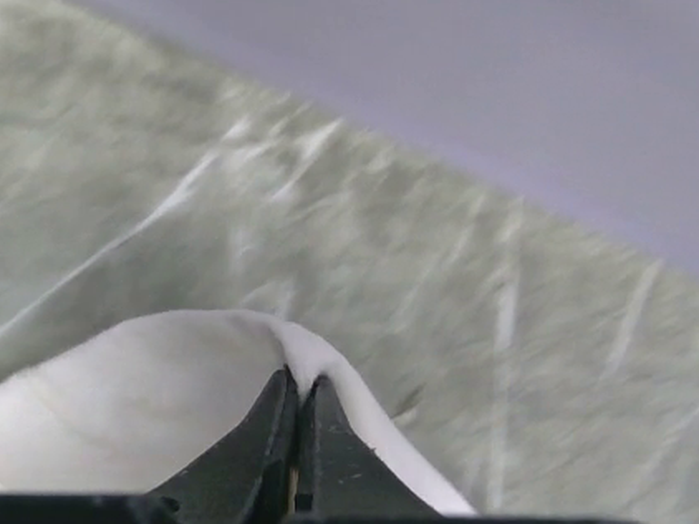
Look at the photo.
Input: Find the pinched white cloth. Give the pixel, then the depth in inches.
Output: x=136, y=408, 7.5 inches
